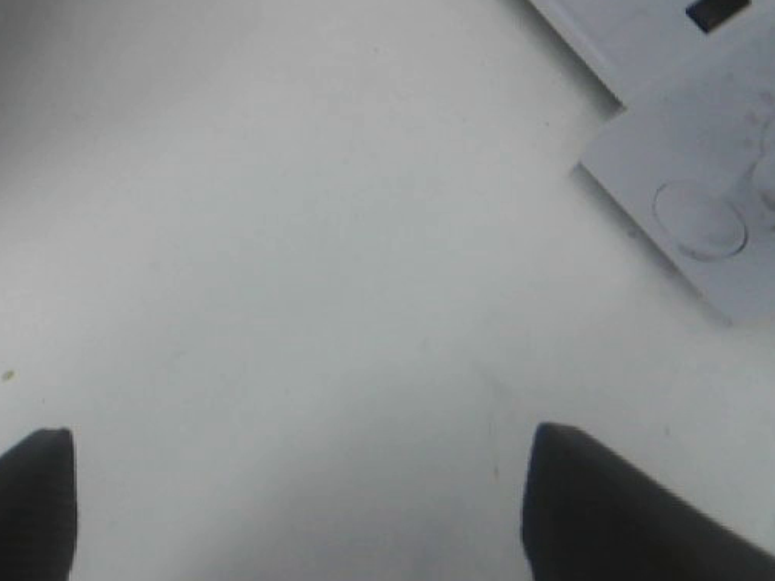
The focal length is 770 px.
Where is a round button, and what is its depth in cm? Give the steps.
Position in the image: (700, 220)
Endpoints: (670, 183), (728, 255)
Apparent size = sqrt((728 - 670)**2 + (255 - 183)**2) = 92 px
Physical size ~ 3.5 cm
Distance from the camera = focal length * physical size / apparent size = 770 * 3.5 / 92 = 29.3 cm
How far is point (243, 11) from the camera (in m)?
0.33
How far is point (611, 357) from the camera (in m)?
0.32
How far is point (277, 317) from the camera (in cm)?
29.9
